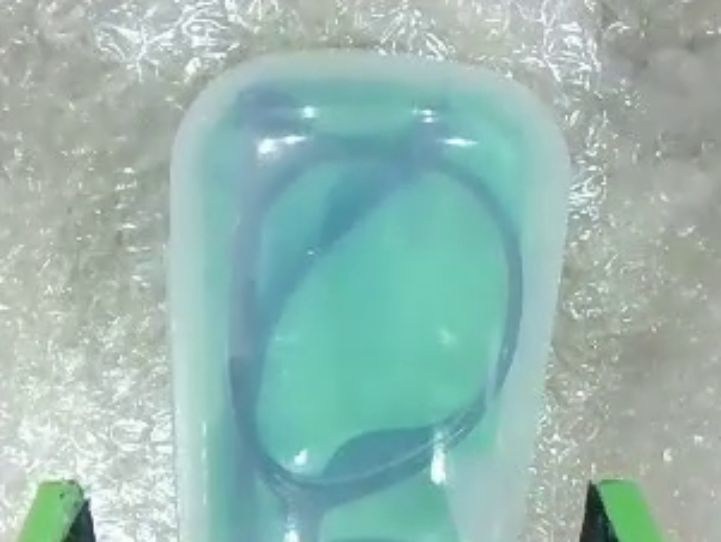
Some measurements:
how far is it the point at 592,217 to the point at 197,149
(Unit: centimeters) Estimated: 7.1 centimeters.
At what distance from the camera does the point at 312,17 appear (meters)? I'd estimate 0.135 meters.
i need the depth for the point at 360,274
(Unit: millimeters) 132 millimeters from the camera.
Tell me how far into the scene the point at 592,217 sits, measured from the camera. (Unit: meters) 0.151 meters, roughly.
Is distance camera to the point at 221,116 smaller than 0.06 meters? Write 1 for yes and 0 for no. 0
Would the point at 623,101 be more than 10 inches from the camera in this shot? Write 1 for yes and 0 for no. 0
